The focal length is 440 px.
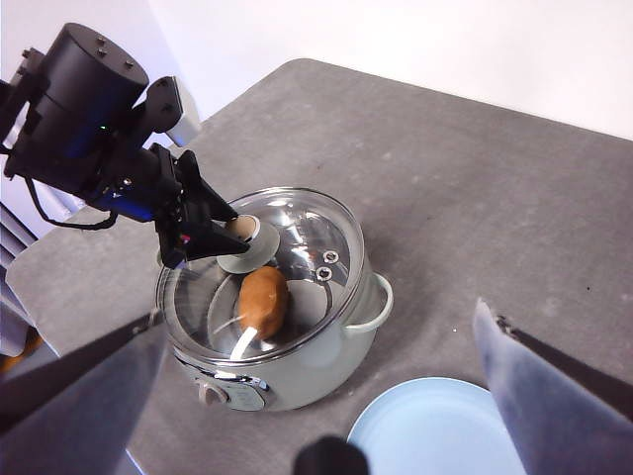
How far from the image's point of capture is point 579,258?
0.569 m

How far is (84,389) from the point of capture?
8.9 cm

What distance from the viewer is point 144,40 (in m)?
1.345

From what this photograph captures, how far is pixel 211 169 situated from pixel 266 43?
1.531ft

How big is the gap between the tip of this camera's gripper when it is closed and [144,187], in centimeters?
29.0

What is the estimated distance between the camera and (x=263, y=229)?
473mm

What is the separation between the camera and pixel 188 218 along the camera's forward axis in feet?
1.295

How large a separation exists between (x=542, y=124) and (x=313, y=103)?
1.435 ft

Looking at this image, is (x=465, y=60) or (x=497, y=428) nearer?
(x=497, y=428)

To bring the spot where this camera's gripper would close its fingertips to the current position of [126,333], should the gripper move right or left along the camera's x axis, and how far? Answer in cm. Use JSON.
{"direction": "left", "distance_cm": 4.8}

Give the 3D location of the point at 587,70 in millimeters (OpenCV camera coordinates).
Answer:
(388, -245, 662)

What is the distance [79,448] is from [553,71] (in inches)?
31.07

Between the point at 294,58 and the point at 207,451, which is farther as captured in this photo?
the point at 294,58

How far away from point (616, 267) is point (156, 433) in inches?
23.29

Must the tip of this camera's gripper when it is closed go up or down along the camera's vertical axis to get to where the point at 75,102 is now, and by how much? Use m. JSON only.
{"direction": "up", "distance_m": 0.118}

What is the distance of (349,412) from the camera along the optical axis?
50.5 centimetres

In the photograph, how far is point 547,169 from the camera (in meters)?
0.676

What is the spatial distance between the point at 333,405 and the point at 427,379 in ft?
0.367

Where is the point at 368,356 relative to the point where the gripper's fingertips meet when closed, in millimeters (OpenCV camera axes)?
(54, 121, 409)

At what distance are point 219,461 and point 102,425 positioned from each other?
1.503ft

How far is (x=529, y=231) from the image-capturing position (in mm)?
612

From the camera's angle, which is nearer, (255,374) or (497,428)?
(255,374)

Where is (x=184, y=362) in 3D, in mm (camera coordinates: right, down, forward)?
(-140, 127, 449)

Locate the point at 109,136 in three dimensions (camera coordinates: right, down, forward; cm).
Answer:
(-16.2, -7.5, 33.7)

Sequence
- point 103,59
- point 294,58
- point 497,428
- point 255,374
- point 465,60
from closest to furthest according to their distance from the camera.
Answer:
point 103,59 < point 255,374 < point 497,428 < point 465,60 < point 294,58

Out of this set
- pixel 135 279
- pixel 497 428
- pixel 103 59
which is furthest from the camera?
pixel 135 279

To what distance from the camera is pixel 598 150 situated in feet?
2.225
